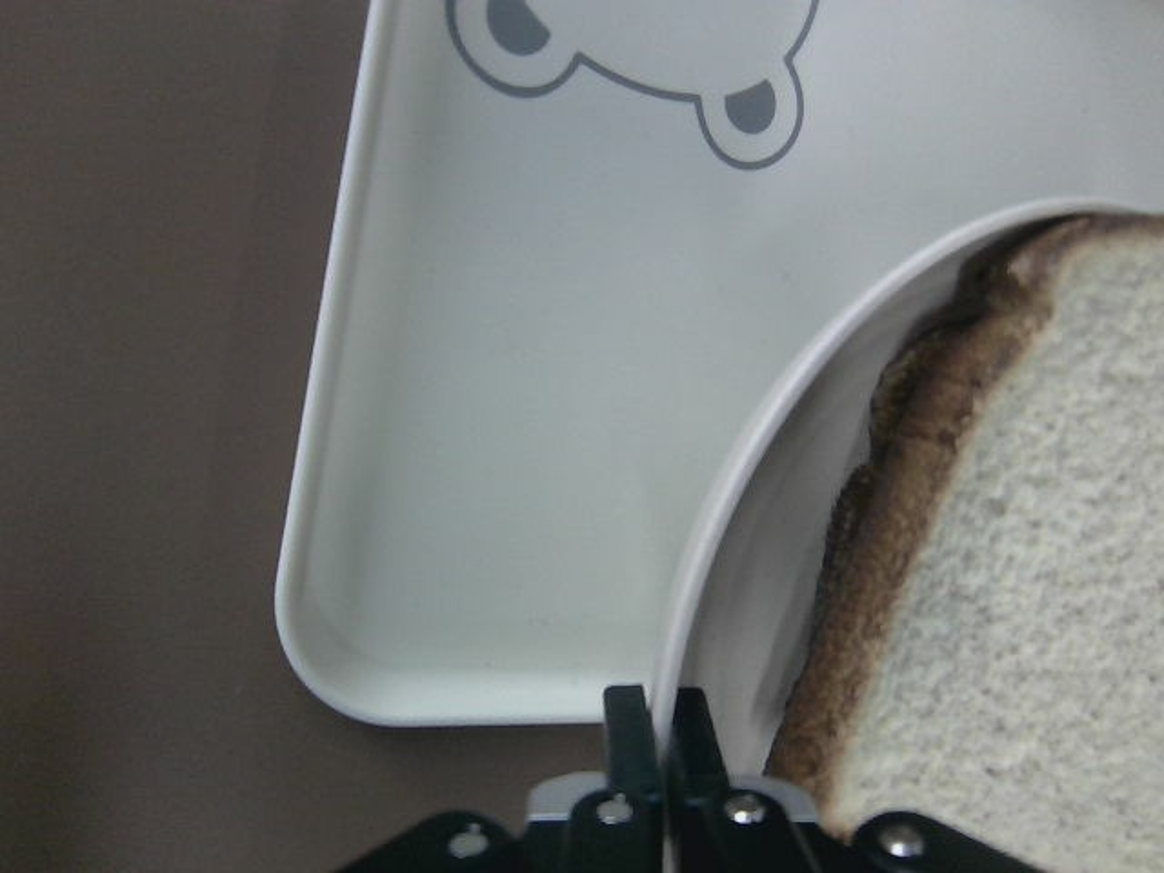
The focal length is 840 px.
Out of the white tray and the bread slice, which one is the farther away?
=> Comparing the white tray with the bread slice, the object at greater depth is the white tray.
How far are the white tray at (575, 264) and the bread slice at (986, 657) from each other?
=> Straight-line distance, the white tray at (575, 264) to the bread slice at (986, 657): 0.132 m.
